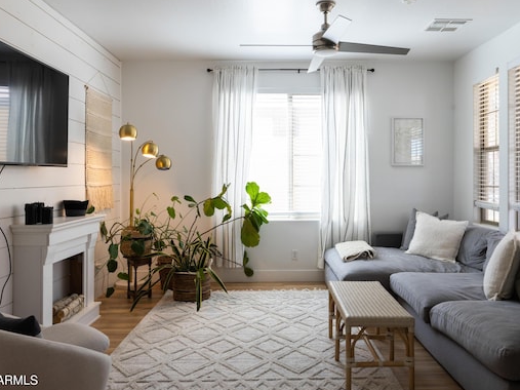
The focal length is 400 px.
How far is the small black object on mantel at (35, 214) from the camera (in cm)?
287.1
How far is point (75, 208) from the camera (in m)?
3.416
